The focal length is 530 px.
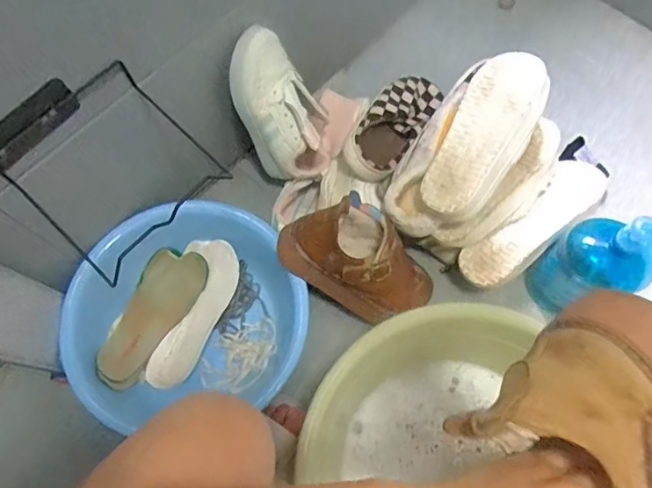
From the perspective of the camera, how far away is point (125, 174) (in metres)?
0.726

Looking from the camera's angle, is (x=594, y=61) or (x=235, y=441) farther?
(x=594, y=61)

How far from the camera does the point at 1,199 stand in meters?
0.596

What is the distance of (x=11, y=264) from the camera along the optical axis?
0.666 meters

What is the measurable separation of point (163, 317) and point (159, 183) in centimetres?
19.7

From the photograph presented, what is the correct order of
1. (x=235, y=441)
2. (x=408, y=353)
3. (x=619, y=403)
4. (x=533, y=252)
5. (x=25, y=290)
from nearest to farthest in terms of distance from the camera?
1. (x=619, y=403)
2. (x=235, y=441)
3. (x=25, y=290)
4. (x=533, y=252)
5. (x=408, y=353)

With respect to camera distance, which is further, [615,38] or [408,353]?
[615,38]

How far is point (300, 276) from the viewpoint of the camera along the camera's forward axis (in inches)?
28.54

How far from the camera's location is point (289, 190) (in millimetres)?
827

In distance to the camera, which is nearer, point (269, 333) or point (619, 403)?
point (619, 403)

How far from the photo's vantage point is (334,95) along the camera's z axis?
857 millimetres

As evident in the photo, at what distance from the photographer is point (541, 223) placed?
754 mm

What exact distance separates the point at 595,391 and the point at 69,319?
0.669 metres

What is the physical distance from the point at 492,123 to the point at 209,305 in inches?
18.69

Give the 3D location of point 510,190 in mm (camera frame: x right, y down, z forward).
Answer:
(258, -76, 750)

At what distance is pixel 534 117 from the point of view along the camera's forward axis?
0.685 meters

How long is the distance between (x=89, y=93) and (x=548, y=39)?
0.826 meters

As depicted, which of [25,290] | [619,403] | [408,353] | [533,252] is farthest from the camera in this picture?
[408,353]

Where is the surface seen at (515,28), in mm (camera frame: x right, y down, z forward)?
(361, -411, 1019)

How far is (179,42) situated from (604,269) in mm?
595

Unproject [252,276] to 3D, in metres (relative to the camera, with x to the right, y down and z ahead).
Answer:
(-0.116, 0.051, 0.842)

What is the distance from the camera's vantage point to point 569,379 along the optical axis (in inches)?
10.66

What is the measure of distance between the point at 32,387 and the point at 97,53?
0.500m
